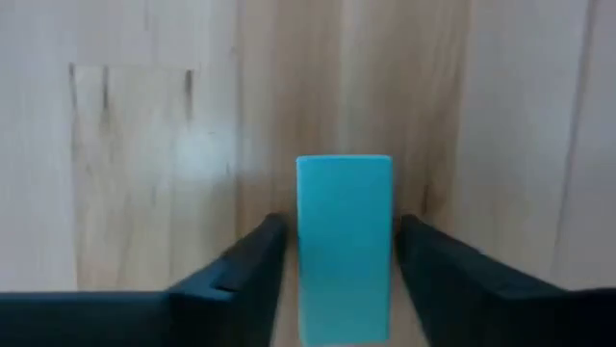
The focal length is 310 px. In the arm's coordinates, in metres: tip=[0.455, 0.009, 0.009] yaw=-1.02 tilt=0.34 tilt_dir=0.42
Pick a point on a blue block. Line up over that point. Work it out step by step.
Blue block: pixel (345, 240)
Going straight down, the gripper lands at: (339, 230)
Gap right in the image ~ -0.001 m
Gap up in the image ~ 0.000 m
Image right, in the arm's axes = (cos(yaw), sin(yaw)) = (cos(-1.02), sin(-1.02)) = (0.523, -0.852)
Image up, in the arm's axes = (-sin(yaw), cos(yaw)) = (0.852, 0.523)
Move = gap right * image right + gap up * image up = -0.001 * (0.523, -0.852) + 0.000 * (0.852, 0.523) = (-0.001, 0.001) m
New position = tip + move = (0.455, 0.009) + (-0.001, 0.001) = (0.454, 0.010) m
Distance to move = sqrt((-0.001)**2 + 0.001**2) = 0.001 m
Lined up already (within 0.02 m)? 0.001 < 0.02, so yes
